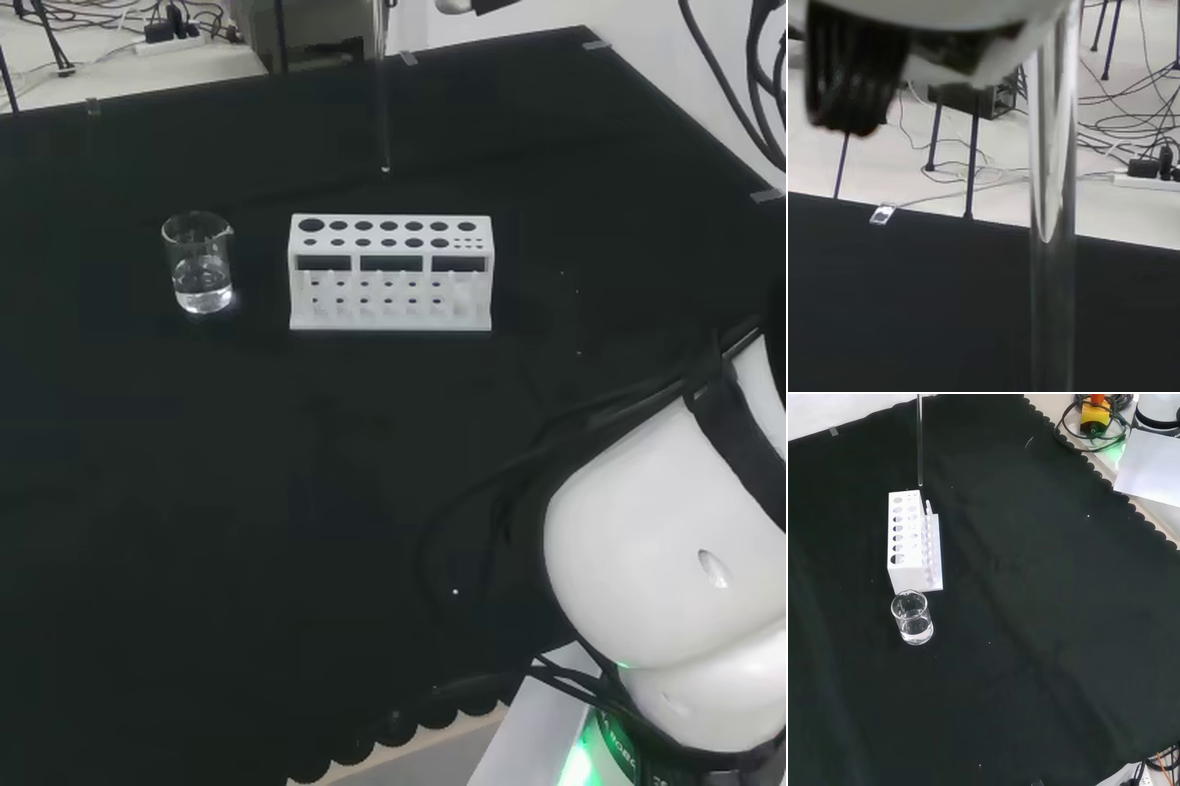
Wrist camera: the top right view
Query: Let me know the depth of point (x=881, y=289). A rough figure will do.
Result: about 77 cm
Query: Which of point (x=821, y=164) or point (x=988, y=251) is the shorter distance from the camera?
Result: point (x=988, y=251)
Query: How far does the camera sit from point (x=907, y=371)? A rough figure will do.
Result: about 67 cm
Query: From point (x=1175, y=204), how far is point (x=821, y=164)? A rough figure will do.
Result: about 112 cm
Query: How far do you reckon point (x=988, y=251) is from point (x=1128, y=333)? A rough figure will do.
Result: about 17 cm
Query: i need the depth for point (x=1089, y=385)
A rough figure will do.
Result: about 67 cm
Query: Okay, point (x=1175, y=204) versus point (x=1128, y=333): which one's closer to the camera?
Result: point (x=1128, y=333)
